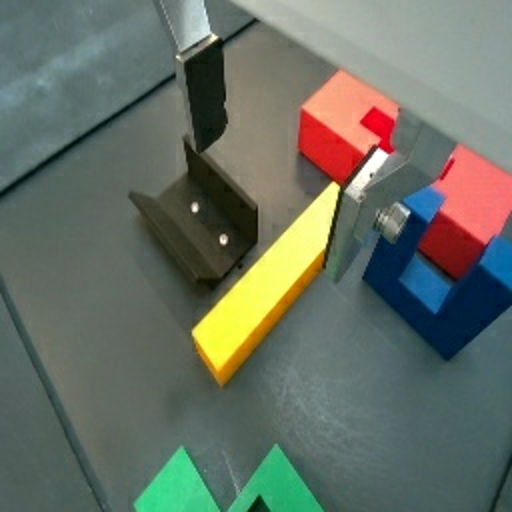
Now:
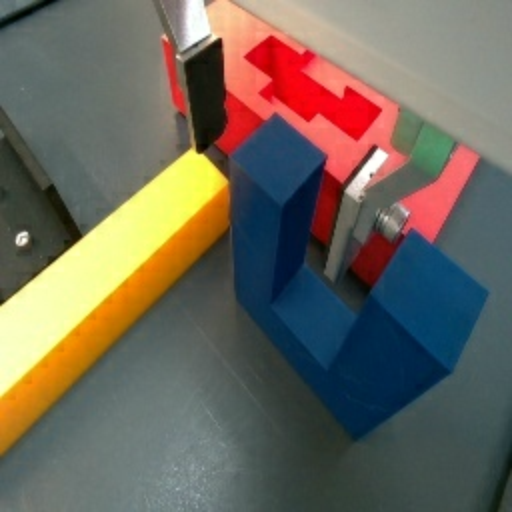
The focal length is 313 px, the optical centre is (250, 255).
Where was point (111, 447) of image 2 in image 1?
[303, 362]
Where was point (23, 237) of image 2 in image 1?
[223, 237]
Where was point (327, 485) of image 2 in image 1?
[433, 383]
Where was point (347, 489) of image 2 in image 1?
[445, 386]
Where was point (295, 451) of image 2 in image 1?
[411, 365]
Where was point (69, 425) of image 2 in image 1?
[275, 350]
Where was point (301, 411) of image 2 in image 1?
[412, 344]
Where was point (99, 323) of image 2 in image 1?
[294, 289]
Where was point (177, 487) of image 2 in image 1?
[346, 383]
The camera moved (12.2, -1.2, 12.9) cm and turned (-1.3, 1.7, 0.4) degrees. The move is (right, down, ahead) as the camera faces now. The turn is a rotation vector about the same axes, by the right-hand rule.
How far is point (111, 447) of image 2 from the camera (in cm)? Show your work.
In image 1: (303, 362)
Lens distortion: small, but non-square pixels can throw off triangulation
Estimated depth ≈ 17.7 cm
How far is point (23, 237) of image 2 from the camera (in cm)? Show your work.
In image 1: (223, 237)
Lens distortion: small
Without the rotation = (223, 237) rotated by (1.3, -1.7, -0.4) degrees = (213, 230)
Parallax in x = 213 − 23 = 190 px
Pixels from centre = 213 − 250 = -37 px
Depth = (focal length × move right − pixels from centre × move ahead) ÷ parallax = (313 × 12.2 − (-37) × 12.9) ÷ 190 = (3818.6 − (-477.3)) ÷ 190 = 4295.9 ÷ 190 = 22.6 cm
